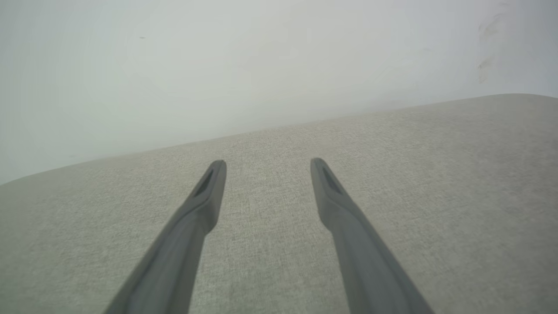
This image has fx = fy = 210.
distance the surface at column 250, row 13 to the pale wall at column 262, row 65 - 0.10 m
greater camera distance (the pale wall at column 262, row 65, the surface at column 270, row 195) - the pale wall at column 262, row 65
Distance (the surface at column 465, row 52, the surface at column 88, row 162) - 0.87 m
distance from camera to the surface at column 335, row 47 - 0.48 m
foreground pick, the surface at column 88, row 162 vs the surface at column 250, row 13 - the surface at column 88, row 162
